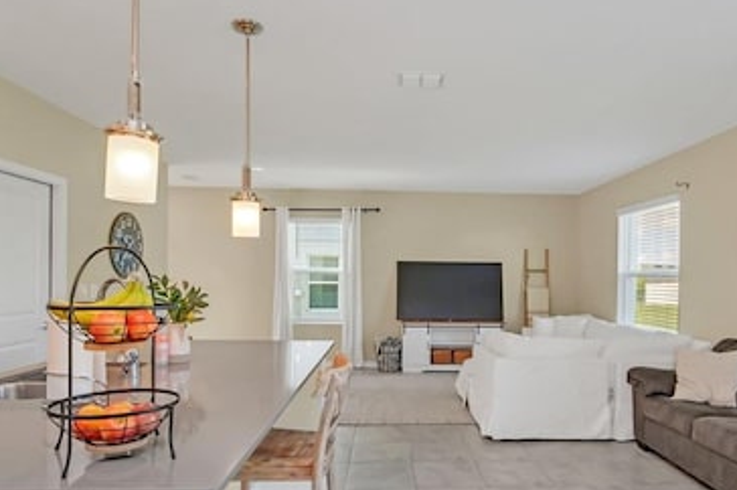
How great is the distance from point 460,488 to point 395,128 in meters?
2.91

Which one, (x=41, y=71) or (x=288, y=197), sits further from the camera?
(x=288, y=197)

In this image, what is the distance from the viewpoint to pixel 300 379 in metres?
2.26

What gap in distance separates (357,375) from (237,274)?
2.29m

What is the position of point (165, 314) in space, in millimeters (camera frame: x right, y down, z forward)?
(-811, 291, 2336)

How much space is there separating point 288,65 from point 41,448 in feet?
8.63

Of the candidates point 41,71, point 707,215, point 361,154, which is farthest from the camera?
point 361,154

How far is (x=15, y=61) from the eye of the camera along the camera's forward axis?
3.62 m

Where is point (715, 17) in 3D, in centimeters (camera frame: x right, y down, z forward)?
(163, -106, 258)

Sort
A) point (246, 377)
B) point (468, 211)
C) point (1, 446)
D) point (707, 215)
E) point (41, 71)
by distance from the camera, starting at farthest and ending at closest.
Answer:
point (468, 211) > point (707, 215) > point (41, 71) > point (246, 377) > point (1, 446)

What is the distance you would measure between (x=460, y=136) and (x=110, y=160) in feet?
12.1

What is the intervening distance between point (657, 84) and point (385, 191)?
4869mm

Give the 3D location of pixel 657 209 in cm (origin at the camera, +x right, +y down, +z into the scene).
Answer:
(312, -38, 583)

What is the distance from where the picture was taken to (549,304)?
26.1 ft

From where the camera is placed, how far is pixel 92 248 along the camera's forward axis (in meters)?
5.00

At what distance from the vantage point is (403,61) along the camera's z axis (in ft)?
10.9

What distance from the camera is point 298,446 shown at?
88.4 inches

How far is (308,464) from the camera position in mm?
2064

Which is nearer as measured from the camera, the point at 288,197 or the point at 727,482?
the point at 727,482

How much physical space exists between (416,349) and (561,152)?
134 inches

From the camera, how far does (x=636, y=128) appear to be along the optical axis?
4.50 metres

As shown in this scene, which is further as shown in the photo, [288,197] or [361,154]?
[288,197]

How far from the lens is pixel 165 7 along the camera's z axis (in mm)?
2793
